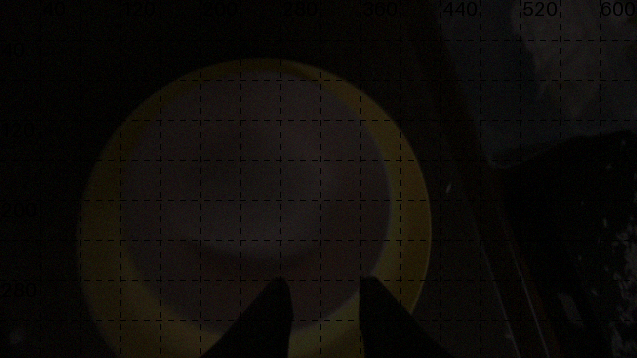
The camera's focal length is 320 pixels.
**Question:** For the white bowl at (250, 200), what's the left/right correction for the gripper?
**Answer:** left: 4.1 centimetres

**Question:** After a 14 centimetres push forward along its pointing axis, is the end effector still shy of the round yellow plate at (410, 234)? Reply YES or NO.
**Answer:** NO

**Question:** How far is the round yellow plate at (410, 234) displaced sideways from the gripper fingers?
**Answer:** right: 5.7 centimetres

